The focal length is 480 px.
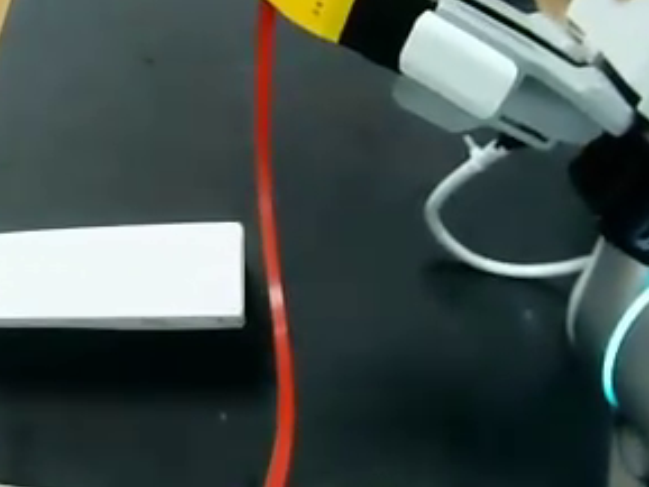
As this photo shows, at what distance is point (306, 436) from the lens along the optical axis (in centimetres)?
38.7

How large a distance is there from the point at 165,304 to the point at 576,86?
25.8 cm

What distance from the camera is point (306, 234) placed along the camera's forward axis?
43.0 cm

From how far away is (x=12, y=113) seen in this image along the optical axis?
41.5cm

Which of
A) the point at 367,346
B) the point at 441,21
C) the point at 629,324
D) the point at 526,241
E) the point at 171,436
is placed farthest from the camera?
the point at 526,241

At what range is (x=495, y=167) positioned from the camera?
1.577 feet

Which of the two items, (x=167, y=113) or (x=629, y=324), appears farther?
(x=167, y=113)

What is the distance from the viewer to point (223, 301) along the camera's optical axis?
296 millimetres

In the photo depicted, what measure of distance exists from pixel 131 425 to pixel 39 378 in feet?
0.321

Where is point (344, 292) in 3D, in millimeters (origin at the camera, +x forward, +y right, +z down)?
(422, 18, 44)

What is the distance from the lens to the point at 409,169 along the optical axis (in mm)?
463

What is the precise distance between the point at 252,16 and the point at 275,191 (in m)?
0.213

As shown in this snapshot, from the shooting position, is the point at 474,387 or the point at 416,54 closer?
the point at 416,54

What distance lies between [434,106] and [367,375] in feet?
1.000

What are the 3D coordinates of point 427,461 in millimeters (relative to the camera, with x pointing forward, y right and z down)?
(397, 99, 196)

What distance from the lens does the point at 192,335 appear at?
1.287 ft

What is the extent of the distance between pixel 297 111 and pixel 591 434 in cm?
46.0

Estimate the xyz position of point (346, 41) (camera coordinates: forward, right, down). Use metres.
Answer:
(0.133, 0.008, -0.060)

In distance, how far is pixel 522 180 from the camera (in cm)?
48.2

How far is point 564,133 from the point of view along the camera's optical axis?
14.7cm

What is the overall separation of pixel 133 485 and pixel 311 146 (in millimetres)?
353

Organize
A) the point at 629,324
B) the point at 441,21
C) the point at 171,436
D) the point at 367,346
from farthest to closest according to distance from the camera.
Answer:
the point at 367,346, the point at 171,436, the point at 629,324, the point at 441,21
